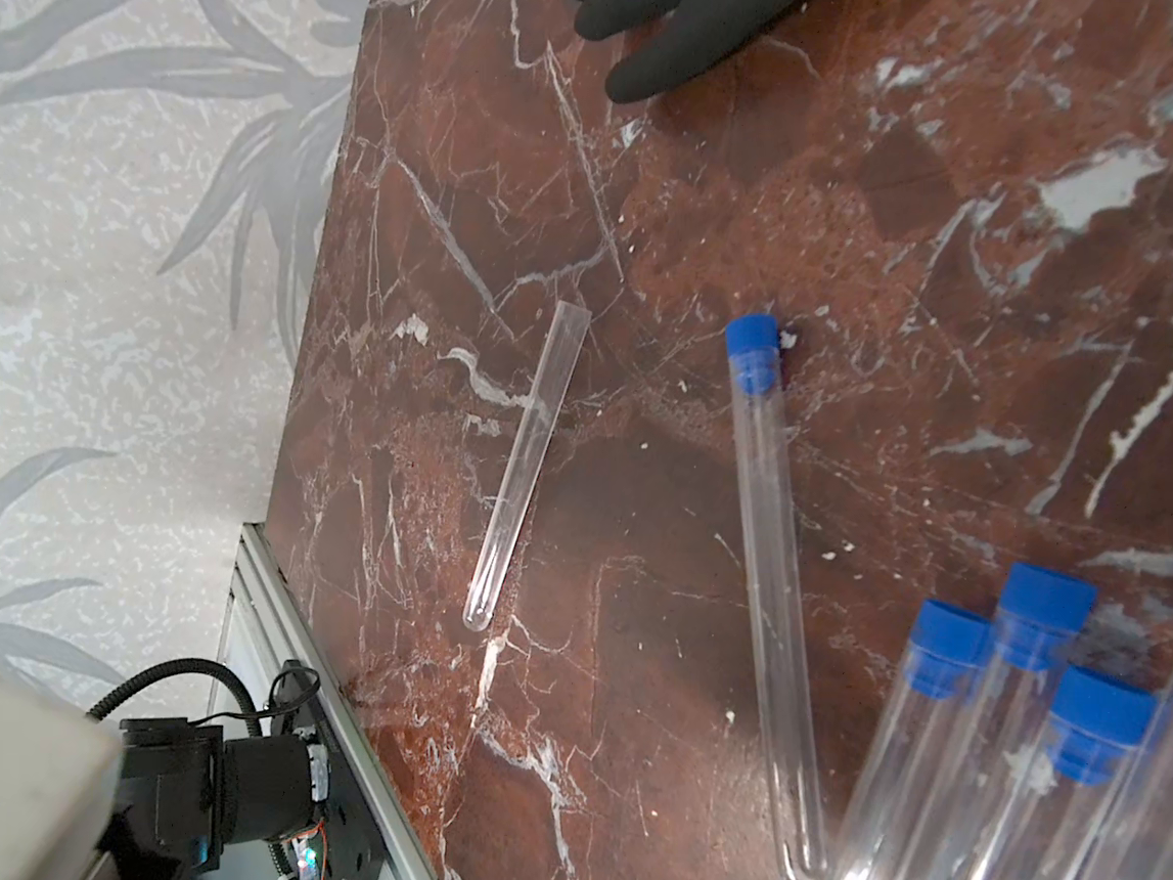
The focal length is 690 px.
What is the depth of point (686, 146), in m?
0.258
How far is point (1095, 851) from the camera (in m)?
0.146
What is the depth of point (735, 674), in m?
0.225
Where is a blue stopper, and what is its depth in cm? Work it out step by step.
Pixel: (1098, 713)
Endpoints: (1073, 780), (1114, 678)
Size in pixels = sqrt((1114 - 1073)^2 + (780 - 678)^2) = 110 px
Physical size ≈ 2.1 cm
Distance = focal length * physical size / size in pixels = 690 * 2.1 / 110 = 13.2 cm
